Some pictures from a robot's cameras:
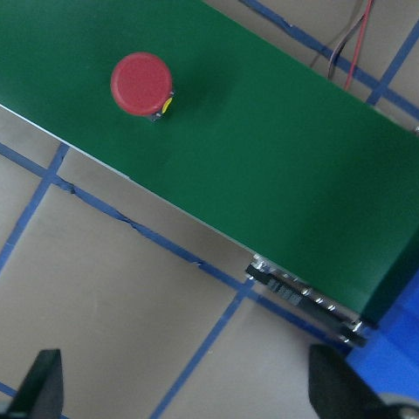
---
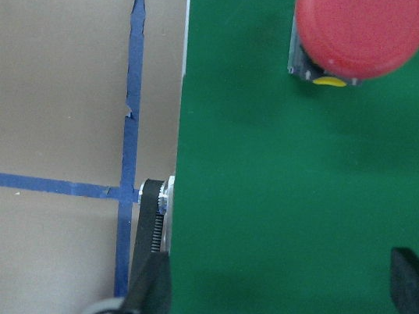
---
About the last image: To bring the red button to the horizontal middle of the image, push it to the left.
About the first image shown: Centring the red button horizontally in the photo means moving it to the right.
